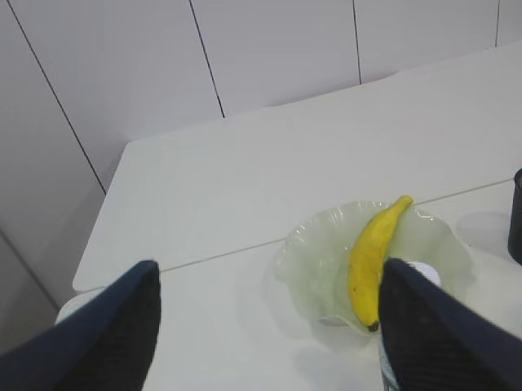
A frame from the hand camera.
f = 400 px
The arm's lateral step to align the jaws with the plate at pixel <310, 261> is 0.060 metres to the right.
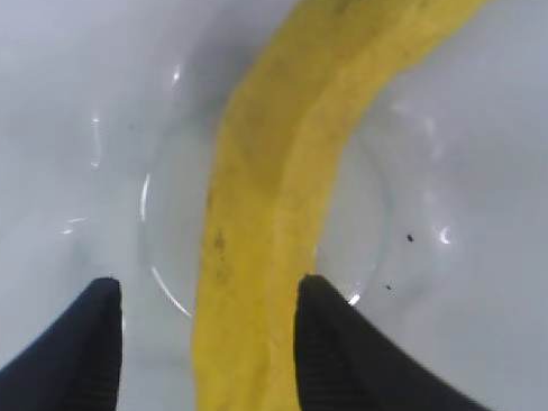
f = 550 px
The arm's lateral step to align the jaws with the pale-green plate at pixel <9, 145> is 0.059 metres to the left.
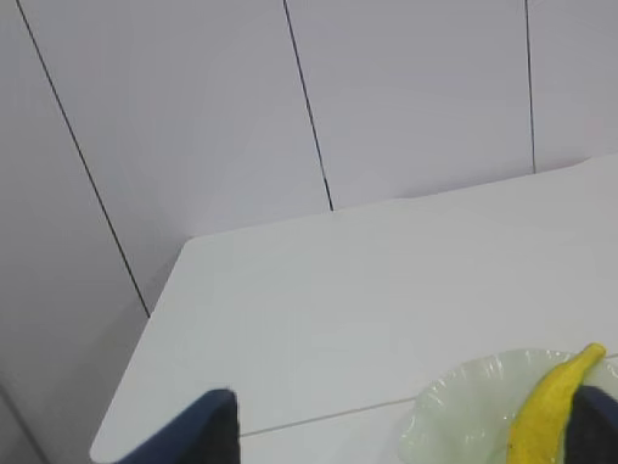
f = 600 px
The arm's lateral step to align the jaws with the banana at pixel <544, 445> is 0.118 metres to the right.
